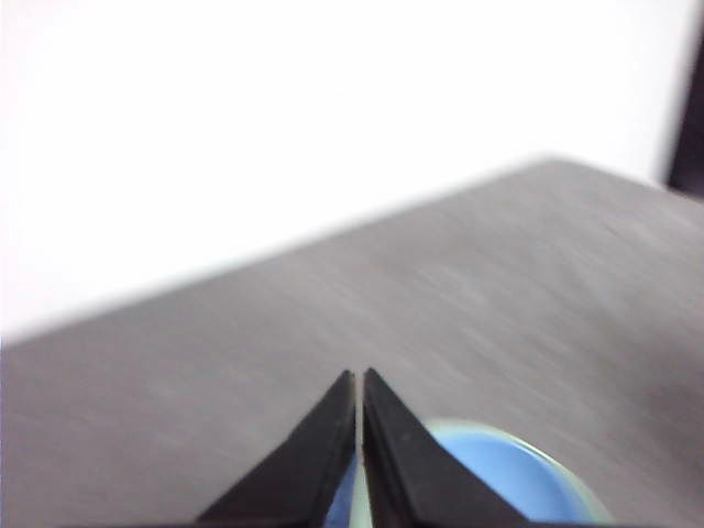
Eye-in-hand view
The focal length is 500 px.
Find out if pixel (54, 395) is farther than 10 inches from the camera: Yep
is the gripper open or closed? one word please closed
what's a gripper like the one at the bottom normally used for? grabbing and holding things
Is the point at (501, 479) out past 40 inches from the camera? Nope
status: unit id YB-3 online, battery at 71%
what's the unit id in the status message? it's YB-3
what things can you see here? a dark gripper, a round blue thing with a pale rim, and a grey-brown surface against a bright white background.
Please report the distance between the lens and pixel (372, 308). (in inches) 26.4 inches
